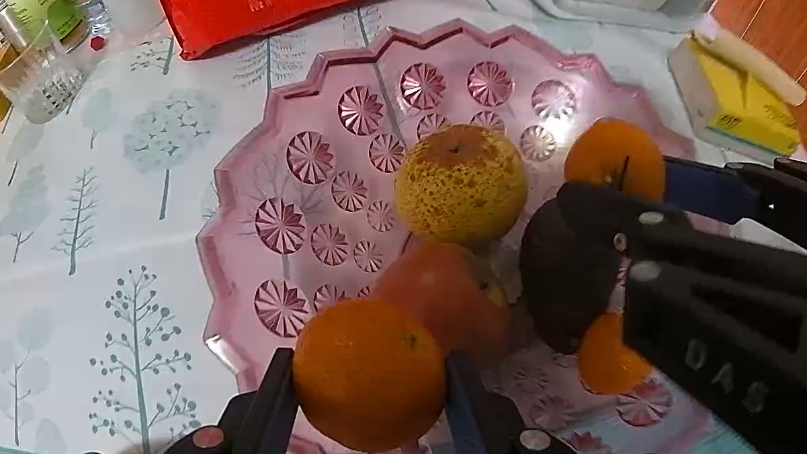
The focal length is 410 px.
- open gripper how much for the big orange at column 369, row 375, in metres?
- ~0.041 m
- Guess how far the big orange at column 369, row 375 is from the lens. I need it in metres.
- ~0.102 m
